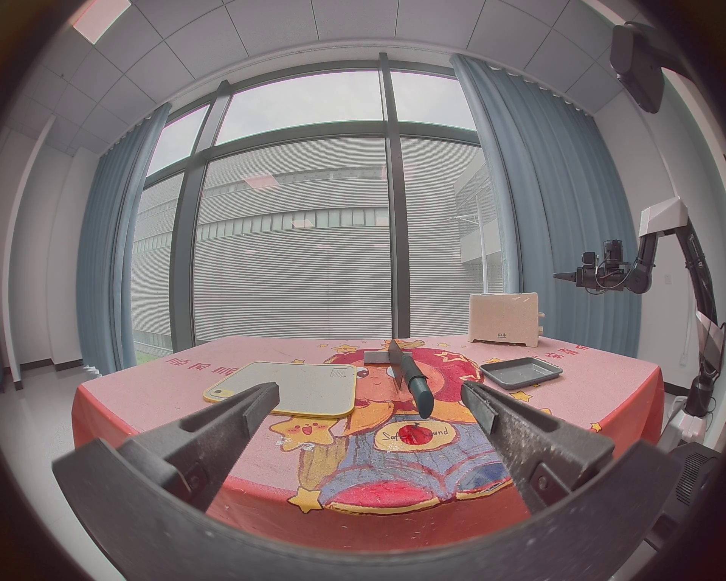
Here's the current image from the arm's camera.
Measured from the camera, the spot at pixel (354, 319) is 110.3 centimetres away.
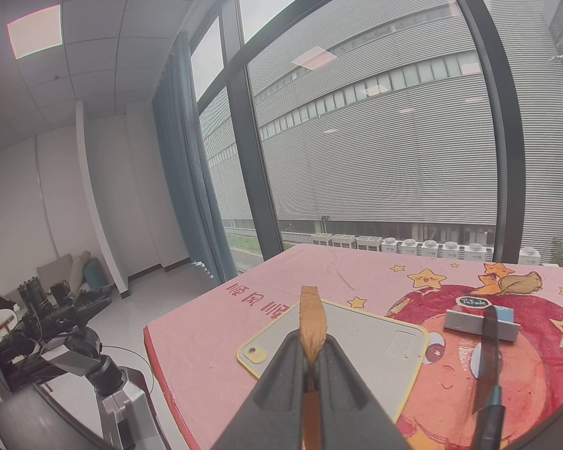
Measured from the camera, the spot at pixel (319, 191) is 116.8 centimetres away.
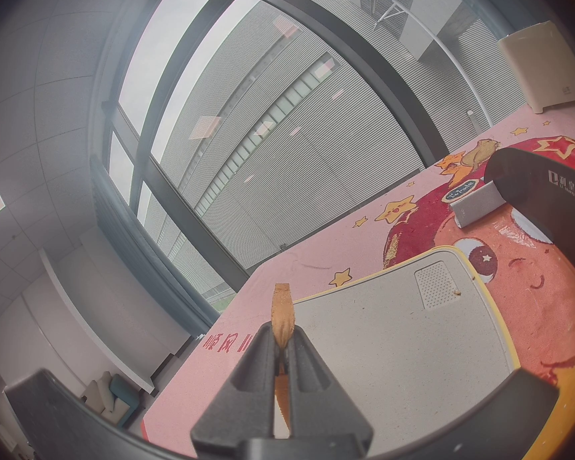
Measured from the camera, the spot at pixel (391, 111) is 56.7 centimetres away.
